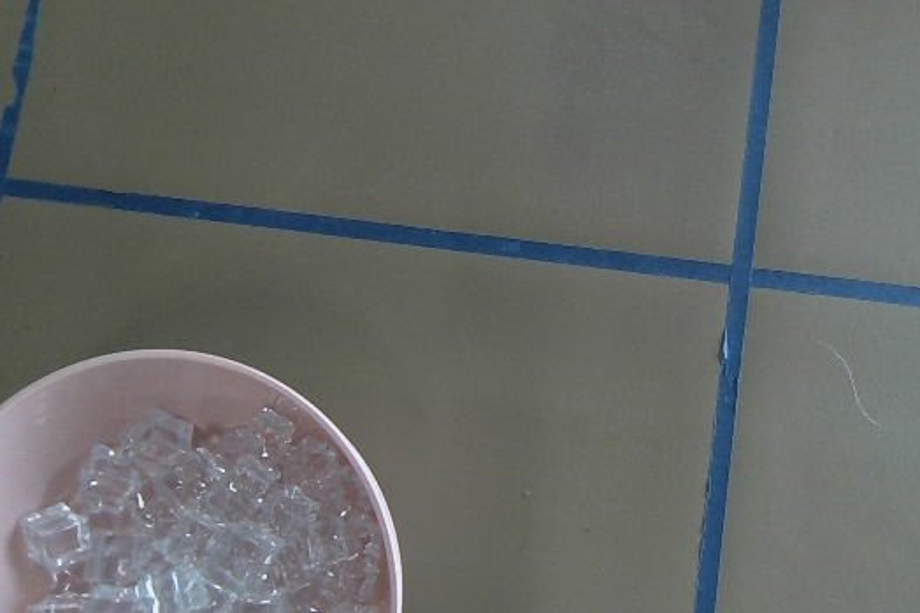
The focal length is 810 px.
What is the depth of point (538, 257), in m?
0.427
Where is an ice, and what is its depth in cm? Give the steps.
Pixel: (57, 531)
Edges: (48, 508), (66, 565)
Size in pixels = √((66 - 48)² + (565 - 508)²) = 60 px
Real size ≈ 2.8 cm
Distance = focal length · real size / size in pixels = 810 · 2.8 / 60 = 37.8 cm
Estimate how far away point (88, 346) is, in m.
0.427
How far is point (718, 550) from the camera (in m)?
0.406
